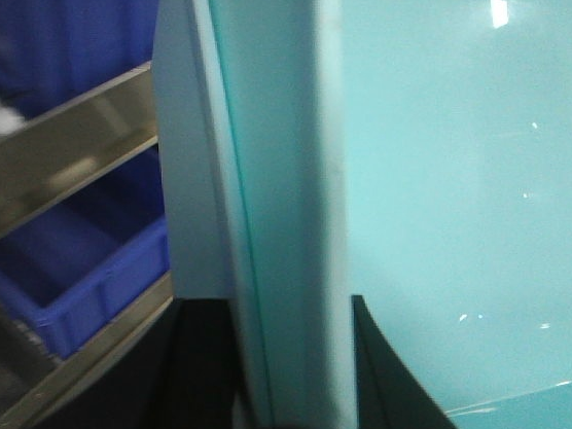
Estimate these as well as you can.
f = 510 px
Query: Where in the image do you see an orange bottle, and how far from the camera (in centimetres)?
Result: I can't spot any orange bottle.
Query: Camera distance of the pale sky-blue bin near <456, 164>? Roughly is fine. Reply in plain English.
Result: It's about 22 centimeters away.
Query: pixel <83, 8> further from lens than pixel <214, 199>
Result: Yes
